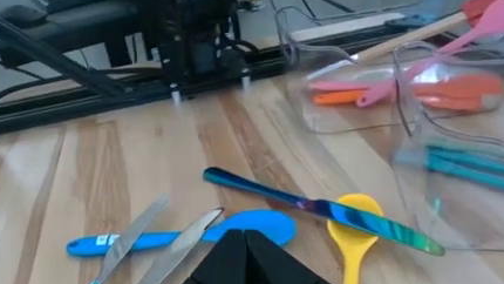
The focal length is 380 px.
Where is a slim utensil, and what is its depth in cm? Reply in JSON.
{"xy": [365, 221], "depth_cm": 30.5}
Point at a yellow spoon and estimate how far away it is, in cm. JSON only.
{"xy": [354, 241], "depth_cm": 29.9}
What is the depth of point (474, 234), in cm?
30.1
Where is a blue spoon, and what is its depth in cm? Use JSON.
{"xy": [268, 221], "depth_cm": 32.7}
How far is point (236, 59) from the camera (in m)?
0.564
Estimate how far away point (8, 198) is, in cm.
42.7
